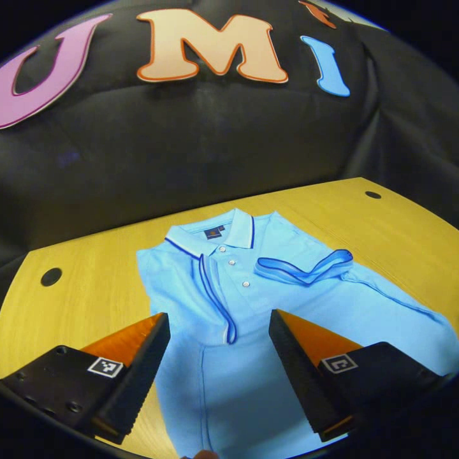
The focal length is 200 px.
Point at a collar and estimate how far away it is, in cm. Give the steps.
Location: (182, 236)
Endpoints: (168, 241), (253, 226)
Size in the image = sqrt((253 - 168)^2 + (241 - 226)^2) = 86 px
Actual size: about 14.2 cm
Depth = focal length * actual size / size in the image = 200 * 14.2 / 86 = 33.0 cm
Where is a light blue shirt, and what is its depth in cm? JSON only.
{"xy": [218, 279], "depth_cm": 24.9}
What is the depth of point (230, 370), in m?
0.150
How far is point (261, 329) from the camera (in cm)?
18.6
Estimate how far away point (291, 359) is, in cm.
9.0
